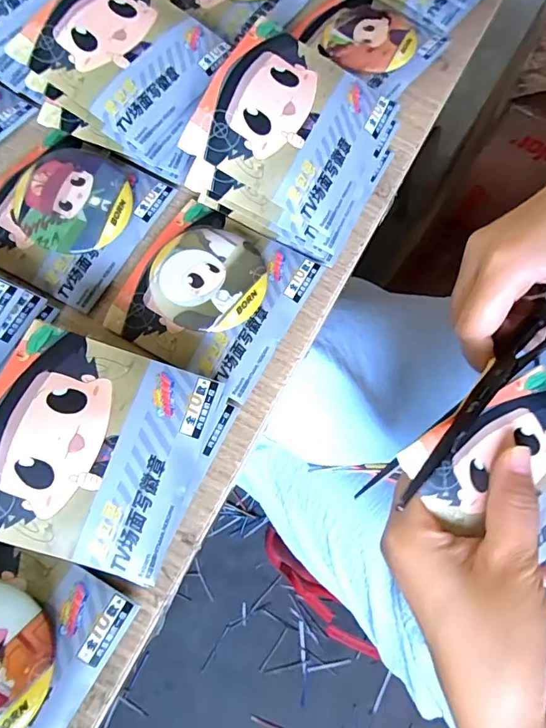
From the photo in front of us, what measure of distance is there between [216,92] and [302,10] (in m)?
0.142

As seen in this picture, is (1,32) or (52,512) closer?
(52,512)

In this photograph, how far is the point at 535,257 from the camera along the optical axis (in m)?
0.210

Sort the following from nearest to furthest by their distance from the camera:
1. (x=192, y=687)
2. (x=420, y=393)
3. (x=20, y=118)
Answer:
(x=20, y=118) → (x=420, y=393) → (x=192, y=687)

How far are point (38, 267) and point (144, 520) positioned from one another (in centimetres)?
13.9

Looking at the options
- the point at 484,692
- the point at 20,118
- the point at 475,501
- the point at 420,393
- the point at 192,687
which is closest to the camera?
the point at 484,692

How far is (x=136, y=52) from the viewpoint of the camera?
0.742ft

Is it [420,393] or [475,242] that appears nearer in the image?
[475,242]

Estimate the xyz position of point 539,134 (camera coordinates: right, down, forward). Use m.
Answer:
(0.307, -0.264, 0.519)

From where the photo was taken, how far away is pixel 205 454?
0.658 feet

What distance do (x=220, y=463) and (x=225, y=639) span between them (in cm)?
75.1

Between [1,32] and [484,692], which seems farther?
[1,32]

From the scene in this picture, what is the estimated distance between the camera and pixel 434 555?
0.609 ft

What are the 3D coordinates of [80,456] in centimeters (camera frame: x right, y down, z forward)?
(-7.4, 3.5, 17.2)

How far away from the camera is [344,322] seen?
30.3 centimetres

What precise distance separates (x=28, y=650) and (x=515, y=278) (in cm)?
25.7

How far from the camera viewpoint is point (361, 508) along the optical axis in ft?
1.128

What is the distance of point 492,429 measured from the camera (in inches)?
8.04

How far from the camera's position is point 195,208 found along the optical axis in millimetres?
241

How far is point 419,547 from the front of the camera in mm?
189

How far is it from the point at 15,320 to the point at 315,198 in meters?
0.151

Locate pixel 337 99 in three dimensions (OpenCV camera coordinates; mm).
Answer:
(31, -129, 221)

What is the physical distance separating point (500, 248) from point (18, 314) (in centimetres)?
23.0
